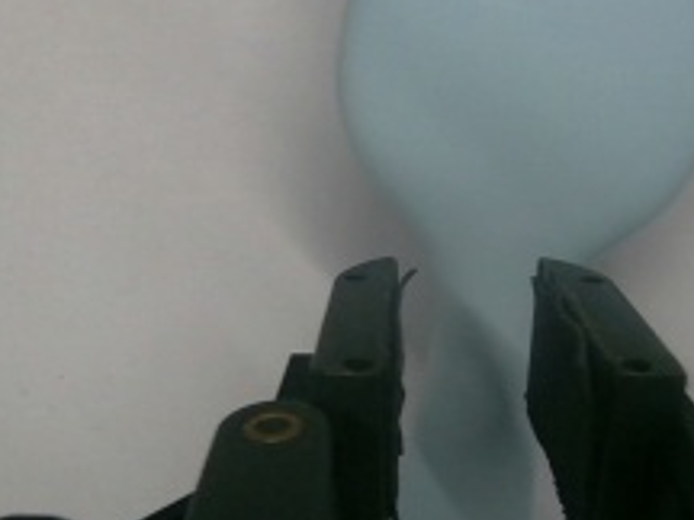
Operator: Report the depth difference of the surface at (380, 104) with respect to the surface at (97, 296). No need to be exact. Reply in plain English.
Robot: Close to -41 mm.
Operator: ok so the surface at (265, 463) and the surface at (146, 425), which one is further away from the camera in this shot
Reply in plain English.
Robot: The surface at (146, 425), it's more distant.
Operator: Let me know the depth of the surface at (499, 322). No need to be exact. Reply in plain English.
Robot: It's about 118 mm away.
